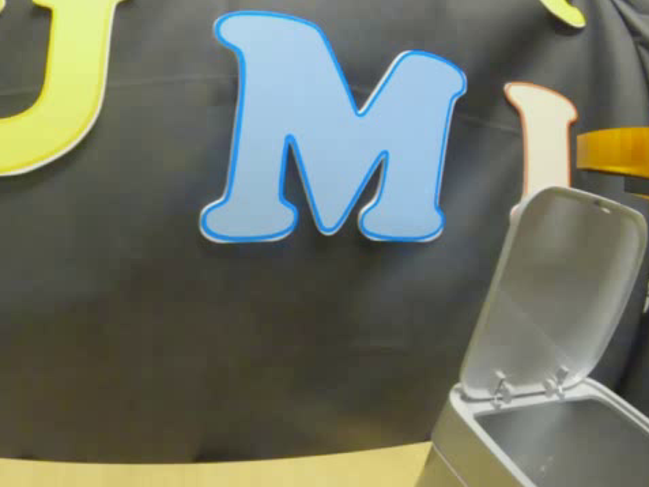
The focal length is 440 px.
Q: the depth at the surface at x=504, y=268?
[1] 77 millimetres [2] 315 millimetres [3] 197 millimetres [4] 123 millimetres
A: [2]
Q: How much distance lies between the surface at x=419, y=317 and the surface at x=200, y=346, point to point?
[1] 451 millimetres [2] 322 millimetres [3] 230 millimetres [4] 164 millimetres
A: [2]
Q: Compared with the surface at x=165, y=6, is the surface at x=419, y=317 farther from the camera?
[1] Yes [2] No
A: [1]
Q: Guess how far the surface at x=31, y=123 is from the lens.
[1] 198 millimetres [2] 399 millimetres [3] 98 millimetres [4] 805 millimetres
A: [2]
Q: If I'm looking through this camera, how far away is the surface at x=74, y=388?
[1] 478 millimetres [2] 867 millimetres [3] 264 millimetres
A: [1]
Q: How far away does the surface at x=200, y=346 sit from the point where this was shot?
[1] 91 millimetres [2] 294 millimetres [3] 164 millimetres [4] 528 millimetres
A: [4]
Q: Let me know the depth of the surface at x=442, y=342.
[1] 1818 millimetres [2] 399 millimetres [3] 661 millimetres [4] 1096 millimetres
A: [3]
Q: What is the direct line distance between the surface at x=165, y=6 and the surface at x=504, y=268?
[1] 480 millimetres [2] 758 millimetres
A: [1]
